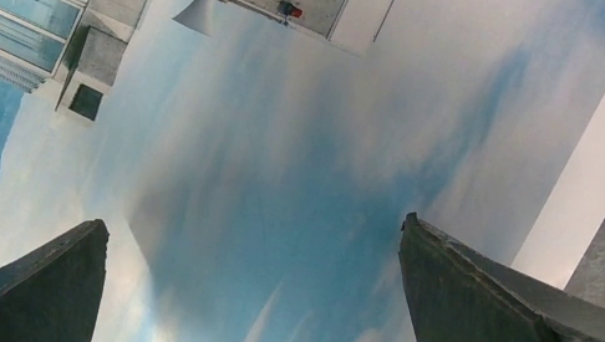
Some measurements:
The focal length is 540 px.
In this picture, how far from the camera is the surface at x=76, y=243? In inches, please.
4.7 inches
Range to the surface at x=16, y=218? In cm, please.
17.0 centimetres
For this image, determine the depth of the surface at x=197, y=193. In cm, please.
16.1 centimetres
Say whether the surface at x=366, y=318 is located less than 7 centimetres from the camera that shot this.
no
